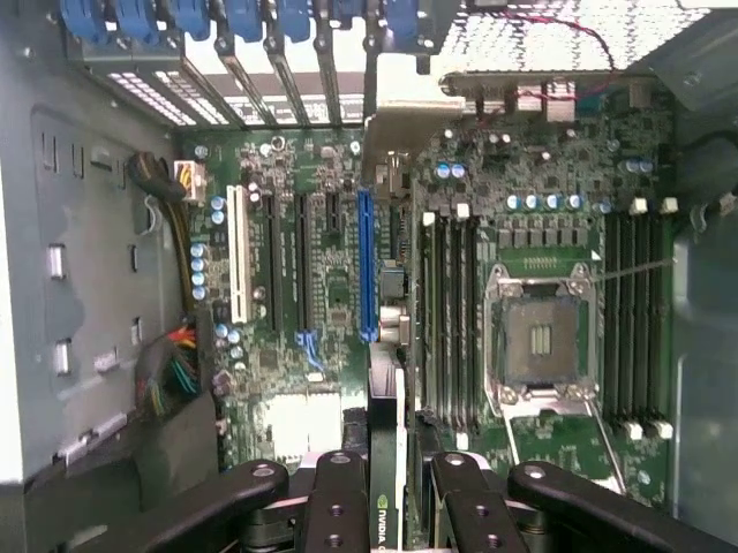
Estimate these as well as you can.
Prompt: depth check: the gpu at pixel (385,402) vs the processor socket at pixel (541,334), which is farther
Response: The processor socket.

Prompt: How far does the processor socket at pixel (541,334) sit from the gpu at pixel (385,402)?
Response: About 20.8 cm.

Prompt: What's the as-the-crow-flies distance from the surface at (328,369) to the surface at (585,523)?
Response: About 22.8 cm.

Prompt: From the camera, how far is the surface at (328,369)?
Response: About 30.3 cm.

Prompt: How far back from the lens is the surface at (226,191)?
Response: About 29.6 cm.

Prompt: Estimate depth: the surface at (231,202).
Response: About 28.3 cm.

Prompt: Checking: how far is the surface at (343,369) from my camera right now?
Response: About 30.3 cm.

